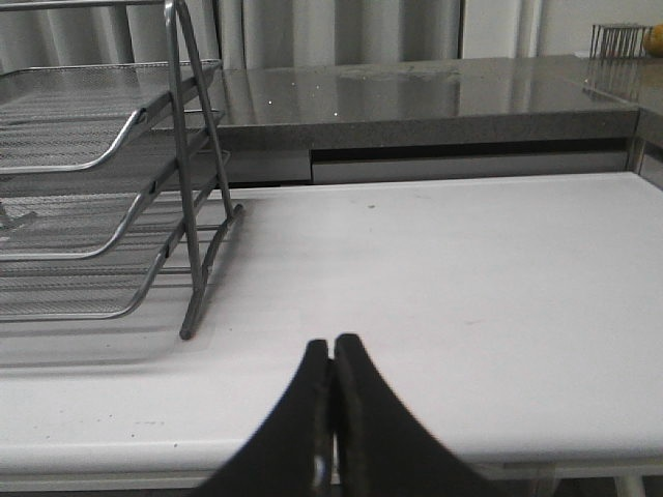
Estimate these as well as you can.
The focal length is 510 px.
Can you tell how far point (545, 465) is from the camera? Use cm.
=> 33.3 cm
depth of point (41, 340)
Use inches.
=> 17.6 in
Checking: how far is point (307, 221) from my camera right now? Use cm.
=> 64.5 cm
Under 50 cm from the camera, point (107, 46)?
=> No
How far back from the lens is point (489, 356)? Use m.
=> 0.400 m
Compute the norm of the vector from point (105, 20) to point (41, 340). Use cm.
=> 95.8 cm
